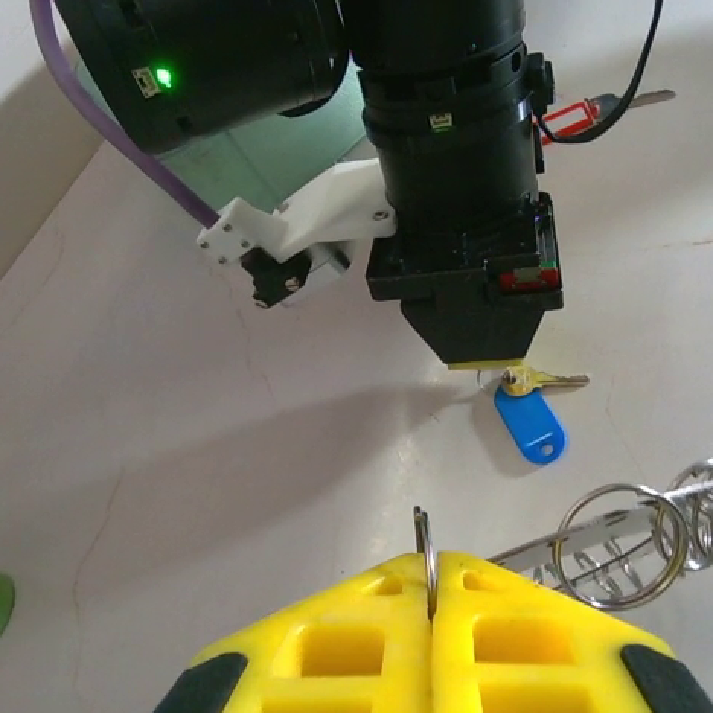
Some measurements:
If you stood opposite the camera facing the lens, which side is the blue tag located at (533, 425) on, right or left?
left
If this photo were printed across a two-page spread, which page would the key located at (520, 380) be on, right or left?
right
